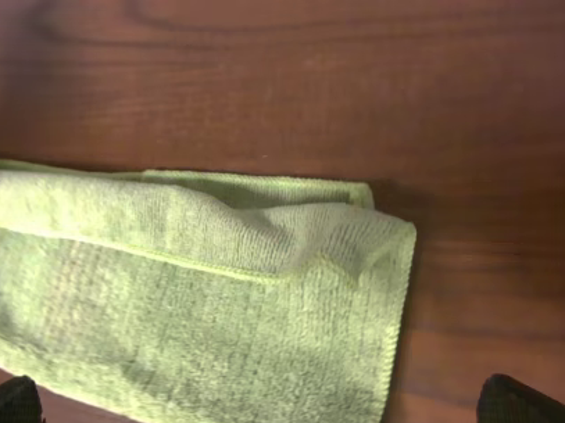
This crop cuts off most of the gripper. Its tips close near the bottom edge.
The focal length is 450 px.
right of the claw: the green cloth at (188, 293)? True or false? false
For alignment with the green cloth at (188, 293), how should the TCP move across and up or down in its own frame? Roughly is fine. The gripper should go 3 cm to the left and 5 cm down.
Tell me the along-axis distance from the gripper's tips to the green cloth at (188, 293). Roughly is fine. The green cloth at (188, 293): 13 cm.
